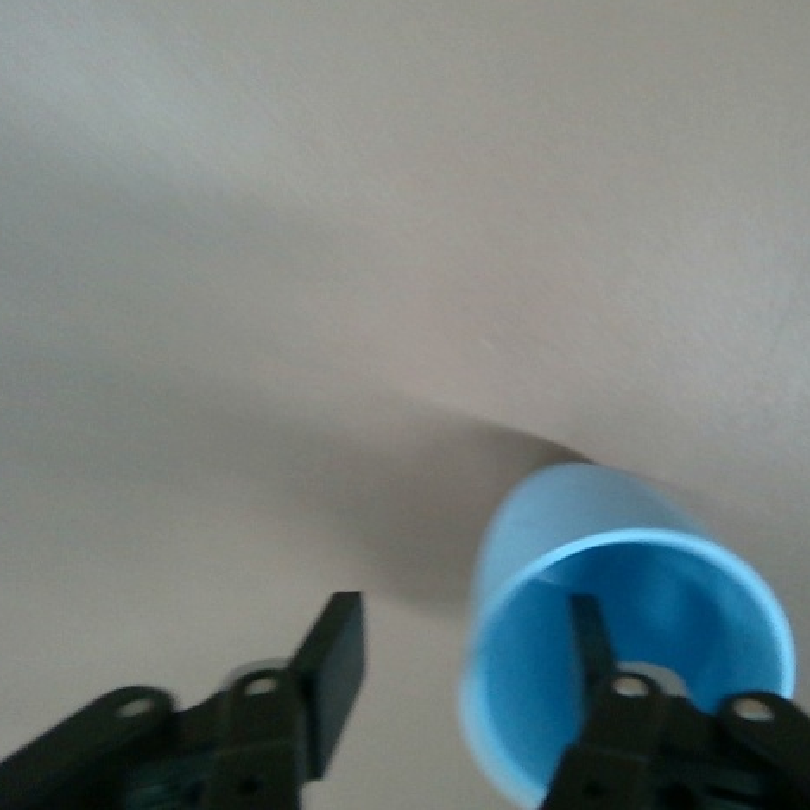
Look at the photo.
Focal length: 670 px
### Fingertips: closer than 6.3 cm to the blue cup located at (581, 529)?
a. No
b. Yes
b. Yes

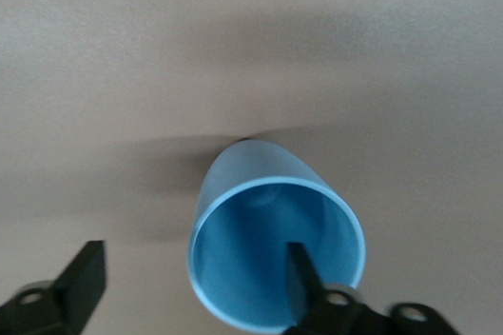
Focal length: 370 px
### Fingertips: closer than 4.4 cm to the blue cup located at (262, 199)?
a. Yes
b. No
b. No

